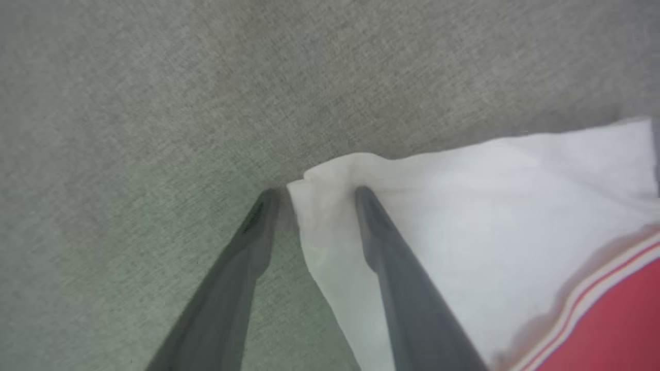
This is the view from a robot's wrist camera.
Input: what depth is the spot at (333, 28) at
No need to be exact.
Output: 86mm
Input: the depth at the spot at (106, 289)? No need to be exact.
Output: 115mm
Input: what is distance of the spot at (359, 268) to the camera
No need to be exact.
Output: 104mm
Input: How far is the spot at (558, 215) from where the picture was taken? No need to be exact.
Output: 104mm
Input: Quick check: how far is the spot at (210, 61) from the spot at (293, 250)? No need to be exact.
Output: 80mm
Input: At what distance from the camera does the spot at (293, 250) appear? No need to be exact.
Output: 108mm
